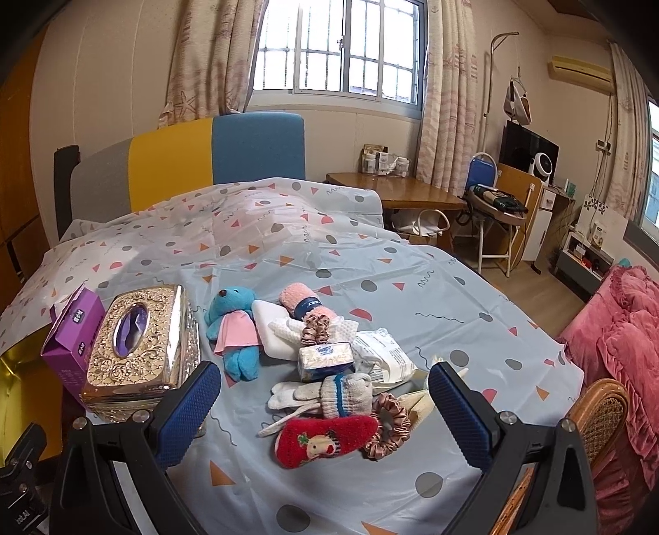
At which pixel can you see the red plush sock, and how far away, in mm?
(325, 440), 206 mm

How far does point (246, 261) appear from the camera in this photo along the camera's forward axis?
1.694 ft

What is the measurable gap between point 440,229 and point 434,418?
97.8 cm

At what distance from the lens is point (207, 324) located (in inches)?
13.96

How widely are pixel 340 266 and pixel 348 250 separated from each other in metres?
0.08

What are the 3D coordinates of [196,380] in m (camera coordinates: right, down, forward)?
(-0.053, 0.038, 0.090)

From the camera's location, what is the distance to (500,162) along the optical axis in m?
1.48

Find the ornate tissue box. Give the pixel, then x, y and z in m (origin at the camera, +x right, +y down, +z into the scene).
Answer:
(139,341), at (-0.181, 0.053, 0.197)

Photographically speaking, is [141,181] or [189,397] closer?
[189,397]

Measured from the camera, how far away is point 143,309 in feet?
0.79

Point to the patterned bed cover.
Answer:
(433, 296)

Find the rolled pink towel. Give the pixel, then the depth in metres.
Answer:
(300, 300), 0.377 metres

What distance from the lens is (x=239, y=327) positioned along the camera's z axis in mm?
324

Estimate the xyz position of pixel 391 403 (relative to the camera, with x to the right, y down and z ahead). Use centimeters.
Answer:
(6.8, 11.6, 22.9)

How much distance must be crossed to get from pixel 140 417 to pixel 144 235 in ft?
2.53

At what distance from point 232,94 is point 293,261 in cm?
89.6

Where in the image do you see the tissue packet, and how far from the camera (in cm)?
(325,360), 24.4 cm

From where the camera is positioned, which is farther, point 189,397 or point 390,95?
point 390,95

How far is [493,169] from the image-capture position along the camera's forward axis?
55.67 inches

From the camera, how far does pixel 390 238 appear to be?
716mm

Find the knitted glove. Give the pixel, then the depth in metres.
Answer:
(329, 392), 0.237 metres

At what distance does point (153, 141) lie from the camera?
0.72 meters

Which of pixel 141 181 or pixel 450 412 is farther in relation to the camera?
pixel 141 181
